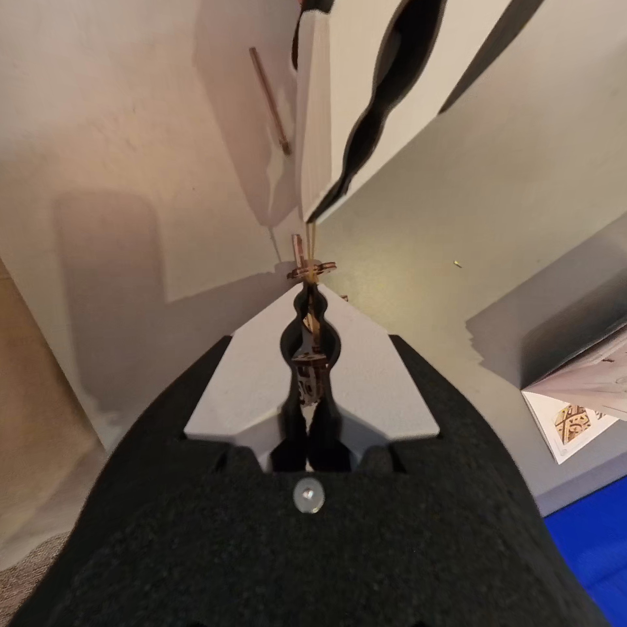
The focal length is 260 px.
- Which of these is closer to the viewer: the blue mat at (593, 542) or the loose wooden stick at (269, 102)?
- That would be the loose wooden stick.
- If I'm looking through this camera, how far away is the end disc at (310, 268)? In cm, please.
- 14.8 cm from the camera.
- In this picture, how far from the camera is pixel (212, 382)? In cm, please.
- Maybe 7.8 cm.
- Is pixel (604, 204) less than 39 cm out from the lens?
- Yes.
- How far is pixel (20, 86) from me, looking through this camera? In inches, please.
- Approximately 5.2 in.
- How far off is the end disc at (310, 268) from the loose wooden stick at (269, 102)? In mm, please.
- ~99 mm
